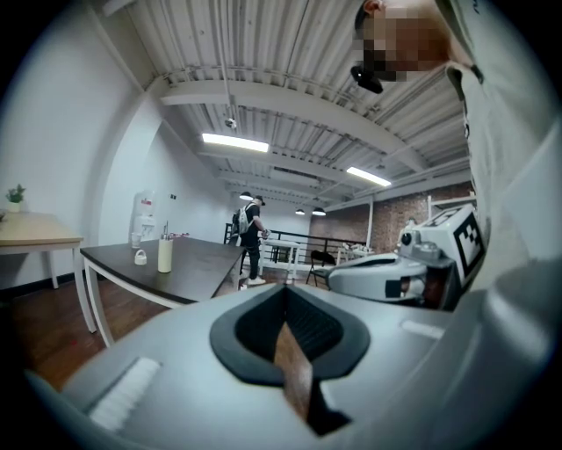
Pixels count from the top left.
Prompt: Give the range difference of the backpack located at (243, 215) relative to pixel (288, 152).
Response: -3.1 ft

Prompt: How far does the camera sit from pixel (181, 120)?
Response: 5.6 ft

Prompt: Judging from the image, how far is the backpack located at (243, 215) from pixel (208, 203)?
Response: 9.6 ft

